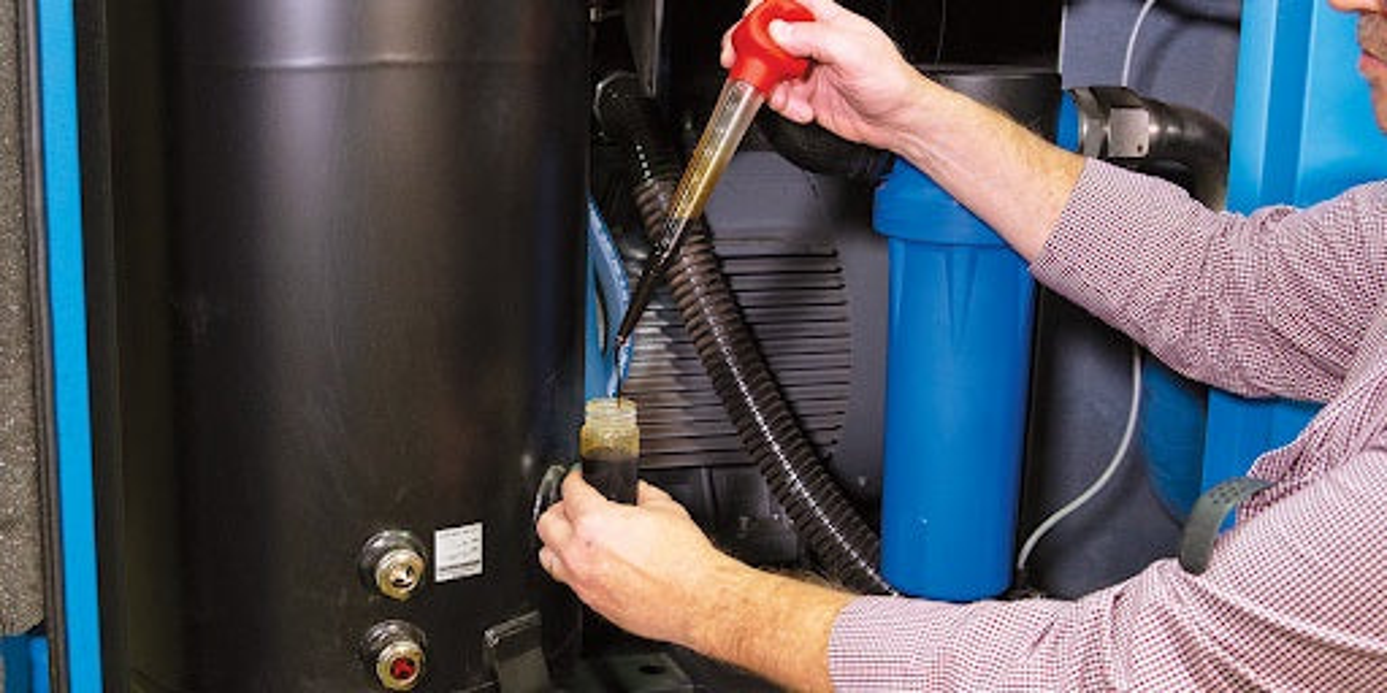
Depth of the black rubber hose seen at (738, 350) from the viewer in m? Round it. 1.8 m
How far is the blue filter housing seen at (949, 393) from where the picture was taken in m? Round it. 1.8 m
I need to know: is the spot at (1220, 307) over 0.8 m from the camera? (yes/no) yes
Is the spot at (44, 456) or the spot at (778, 242) the nearer one? the spot at (44, 456)
